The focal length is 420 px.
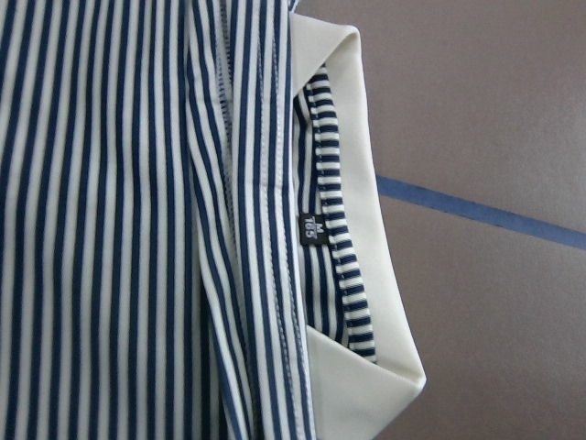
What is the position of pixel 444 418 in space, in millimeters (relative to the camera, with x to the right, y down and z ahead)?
(71, 94, 199)

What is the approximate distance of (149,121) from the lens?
0.165m

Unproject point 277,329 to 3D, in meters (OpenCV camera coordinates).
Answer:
(-0.006, 0.040, 0.153)

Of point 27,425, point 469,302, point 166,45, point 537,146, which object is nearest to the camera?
point 27,425

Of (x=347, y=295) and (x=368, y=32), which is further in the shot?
(x=368, y=32)

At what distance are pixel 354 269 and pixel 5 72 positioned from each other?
0.509 ft

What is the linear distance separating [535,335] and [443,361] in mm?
62

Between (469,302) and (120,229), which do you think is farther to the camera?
(469,302)

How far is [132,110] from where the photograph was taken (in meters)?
0.165

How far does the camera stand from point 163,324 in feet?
0.503

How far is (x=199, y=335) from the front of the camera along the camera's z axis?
0.512 feet

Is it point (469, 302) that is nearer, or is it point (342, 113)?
point (342, 113)

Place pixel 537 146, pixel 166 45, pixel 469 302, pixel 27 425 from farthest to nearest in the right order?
pixel 537 146, pixel 469 302, pixel 166 45, pixel 27 425

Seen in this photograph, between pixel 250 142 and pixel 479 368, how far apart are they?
0.159 metres

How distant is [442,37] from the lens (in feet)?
0.837

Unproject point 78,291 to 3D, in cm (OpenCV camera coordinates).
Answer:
(-7.6, 2.5, 14.9)

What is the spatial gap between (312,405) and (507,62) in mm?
240

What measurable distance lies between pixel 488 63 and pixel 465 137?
0.059 m

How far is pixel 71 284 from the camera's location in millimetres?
149

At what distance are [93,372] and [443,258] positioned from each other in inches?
6.58

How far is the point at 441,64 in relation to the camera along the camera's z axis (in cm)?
25.0

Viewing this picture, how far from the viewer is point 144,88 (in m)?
0.168

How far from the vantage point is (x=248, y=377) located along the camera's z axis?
0.150 m
